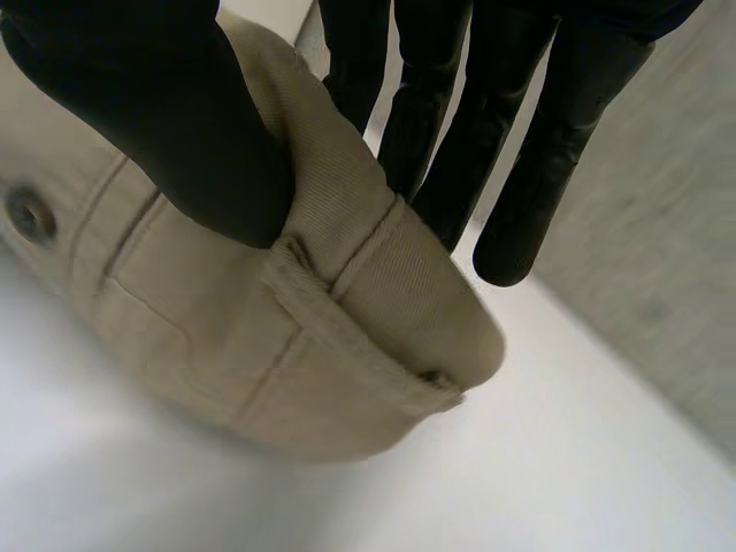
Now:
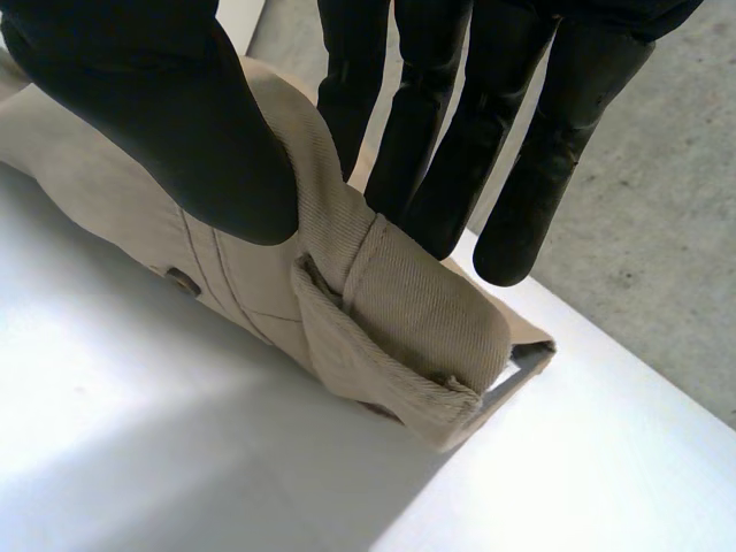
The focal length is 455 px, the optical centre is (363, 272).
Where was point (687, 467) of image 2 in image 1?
[688, 526]
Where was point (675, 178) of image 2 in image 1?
[722, 211]
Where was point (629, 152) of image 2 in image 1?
[674, 178]
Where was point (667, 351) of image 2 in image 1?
[692, 394]
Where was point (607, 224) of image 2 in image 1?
[641, 252]
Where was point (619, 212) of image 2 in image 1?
[655, 240]
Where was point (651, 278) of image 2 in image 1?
[683, 315]
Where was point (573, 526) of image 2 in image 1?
out of view
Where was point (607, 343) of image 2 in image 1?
[626, 377]
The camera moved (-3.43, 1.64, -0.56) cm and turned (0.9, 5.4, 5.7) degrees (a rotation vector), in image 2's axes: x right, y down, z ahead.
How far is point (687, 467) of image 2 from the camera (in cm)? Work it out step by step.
Same point in image 1: (688, 526)
Lens distortion: small
Without the rotation = (688, 526) rotated by (-0.9, -5.4, -5.7) degrees = (651, 490)
Parallax in x = 651 − 687 = -36 px
Pixels from centre = 651 − 363 = 288 px
Depth = (focal length × move right − pixels from centre × move ahead) / parallax = (455 × (-3.43) − 288 × (-0.56)) / (-36) = (-1560.65 − (-161.28)) / (-36) = -1399.37 / (-36) = 38.9 cm
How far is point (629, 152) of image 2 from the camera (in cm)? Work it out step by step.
Same point in image 1: (674, 178)
Lens distortion: small
Without the rotation = (674, 178) rotated by (-0.9, -5.4, -5.7) degrees = (604, 164)
Parallax in x = 604 − 629 = -25 px
Pixels from centre = 604 − 363 = 241 px
Depth = (focal length × move right − pixels from centre × move ahead) / parallax = (455 × (-3.43) − 241 × (-0.56)) / (-25) = (-1560.65 − (-134.96)) / (-25) = -1425.69 / (-25) = 57.0 cm
